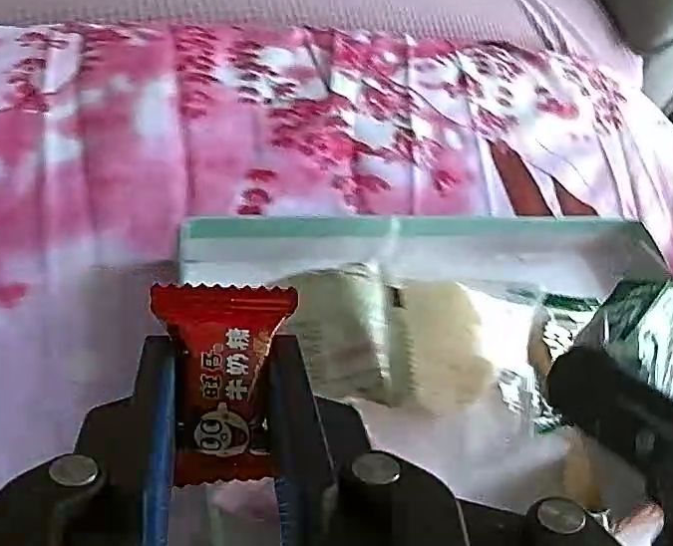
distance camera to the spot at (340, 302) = 22.6 centimeters.
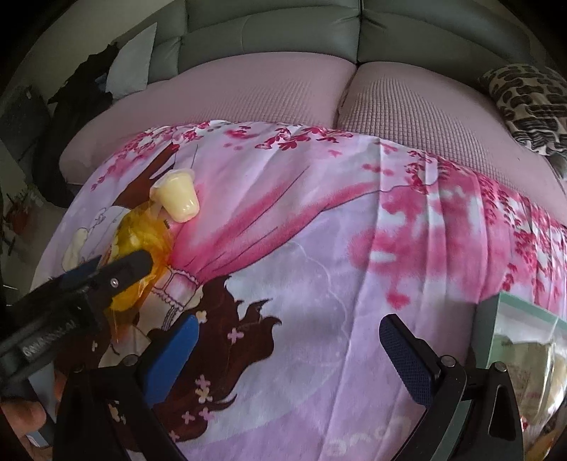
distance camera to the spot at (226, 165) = 20.4 centimeters.
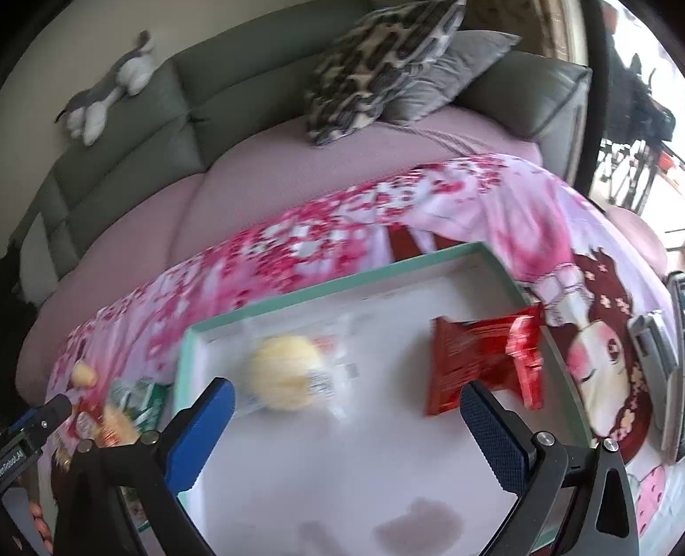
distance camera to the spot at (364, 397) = 18.1 centimeters.
